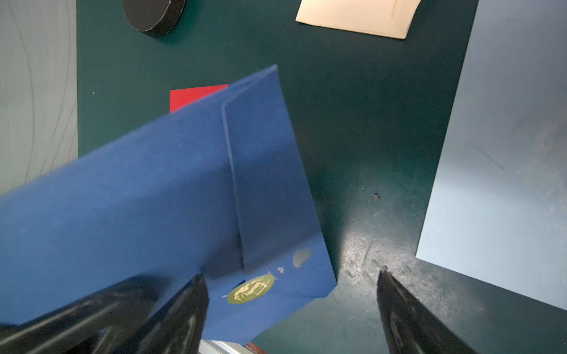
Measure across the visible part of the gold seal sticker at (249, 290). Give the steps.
Real span ≈ 3.4 cm
Edge pixels: (228, 300), (274, 279)
Span in the image = √((274 − 228)² + (300 − 279)²) = 51 px
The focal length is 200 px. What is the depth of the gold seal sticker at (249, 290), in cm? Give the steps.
Distance from the camera = focal length × real span ÷ span in the image = 200 × 3.4 ÷ 51 = 13.3 cm
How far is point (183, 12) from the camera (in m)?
0.323
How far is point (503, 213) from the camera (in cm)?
15.7
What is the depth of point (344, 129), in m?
0.213
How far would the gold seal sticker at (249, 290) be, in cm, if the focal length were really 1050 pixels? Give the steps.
Distance from the camera = focal length × real span ÷ span in the image = 1050 × 3.4 ÷ 51 = 70.0 cm
